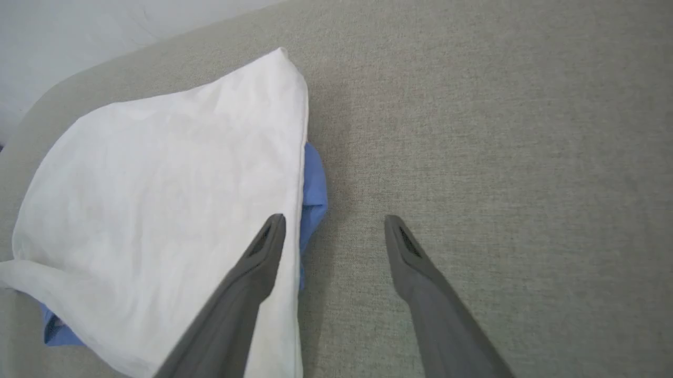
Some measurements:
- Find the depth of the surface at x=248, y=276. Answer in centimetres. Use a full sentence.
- Relative to the camera, the surface at x=248, y=276 sits at a depth of 7.5 centimetres.
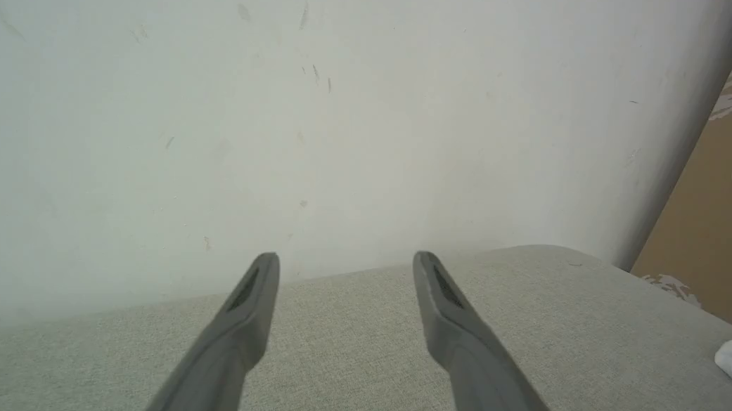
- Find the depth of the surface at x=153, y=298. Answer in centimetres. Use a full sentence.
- Relative to the camera, the surface at x=153, y=298 sits at a depth of 42.7 centimetres.
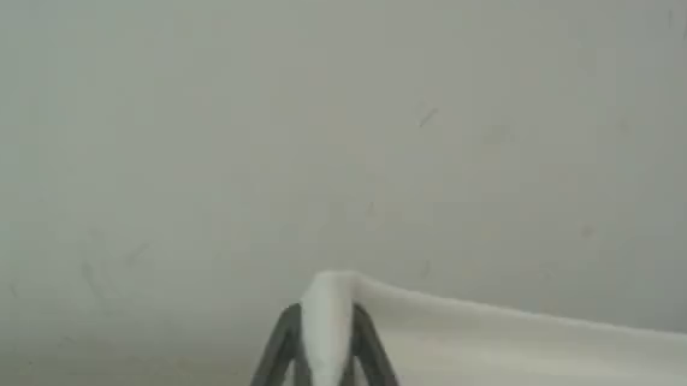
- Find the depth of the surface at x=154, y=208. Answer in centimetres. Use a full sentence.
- Relative to the camera, the surface at x=154, y=208 sits at a depth of 43.2 centimetres.
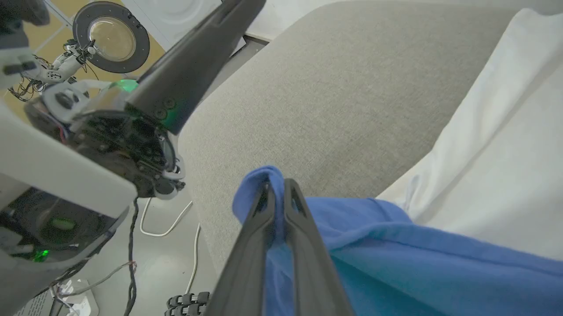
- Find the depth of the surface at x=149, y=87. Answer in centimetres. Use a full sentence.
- Relative to the camera, the surface at x=149, y=87 sits at a depth of 10.5 centimetres.
